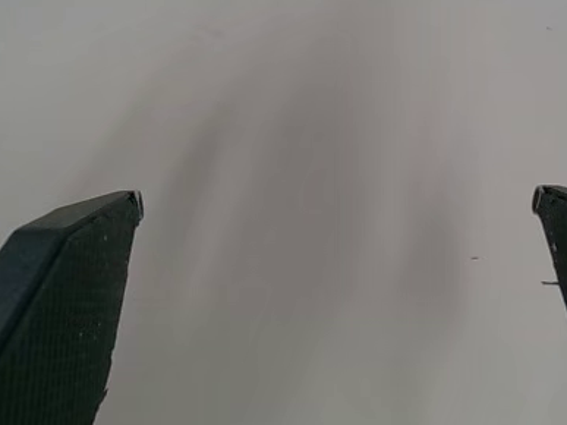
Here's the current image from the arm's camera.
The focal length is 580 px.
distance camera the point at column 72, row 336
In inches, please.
3.0
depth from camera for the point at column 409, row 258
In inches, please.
7.8
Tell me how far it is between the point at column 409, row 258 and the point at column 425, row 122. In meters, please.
0.070
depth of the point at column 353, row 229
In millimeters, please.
205
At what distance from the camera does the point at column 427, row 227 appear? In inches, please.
8.2
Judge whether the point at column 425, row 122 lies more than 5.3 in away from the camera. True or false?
True
